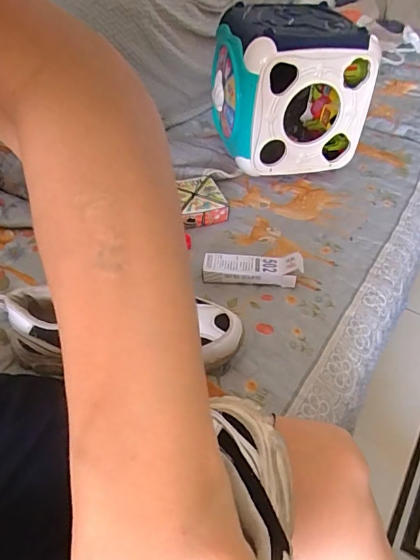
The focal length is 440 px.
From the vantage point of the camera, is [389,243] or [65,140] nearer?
[65,140]

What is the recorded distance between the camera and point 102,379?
0.471ft

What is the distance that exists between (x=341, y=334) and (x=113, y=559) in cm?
41.9

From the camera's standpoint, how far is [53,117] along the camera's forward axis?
0.179 meters

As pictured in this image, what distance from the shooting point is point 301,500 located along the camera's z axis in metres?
0.296

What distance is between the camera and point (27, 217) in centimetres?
62.6

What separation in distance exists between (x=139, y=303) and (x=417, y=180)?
2.299 ft

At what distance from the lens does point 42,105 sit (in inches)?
7.09

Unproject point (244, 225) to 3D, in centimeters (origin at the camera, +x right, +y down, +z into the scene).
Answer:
(5.2, -8.0, 65.8)

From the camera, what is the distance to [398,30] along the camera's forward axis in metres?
1.172

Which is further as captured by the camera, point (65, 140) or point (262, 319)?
point (262, 319)

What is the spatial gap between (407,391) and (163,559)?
0.825 metres

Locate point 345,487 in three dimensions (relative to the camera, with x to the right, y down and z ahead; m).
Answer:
(0.098, 0.151, 0.303)

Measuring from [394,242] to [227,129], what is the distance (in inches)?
12.66

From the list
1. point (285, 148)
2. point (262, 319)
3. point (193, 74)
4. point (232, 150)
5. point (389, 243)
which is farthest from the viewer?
point (193, 74)

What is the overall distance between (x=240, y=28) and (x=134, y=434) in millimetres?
681

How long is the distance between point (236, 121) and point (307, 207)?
0.192m

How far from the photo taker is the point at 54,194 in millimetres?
172

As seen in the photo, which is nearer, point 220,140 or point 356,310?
point 356,310

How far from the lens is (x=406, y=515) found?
26.70 inches

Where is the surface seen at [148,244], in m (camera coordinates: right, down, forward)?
(-0.023, -0.013, 0.166)

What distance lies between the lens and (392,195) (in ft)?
2.270

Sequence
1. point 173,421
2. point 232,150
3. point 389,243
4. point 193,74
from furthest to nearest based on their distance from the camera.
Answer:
point 193,74 → point 232,150 → point 389,243 → point 173,421
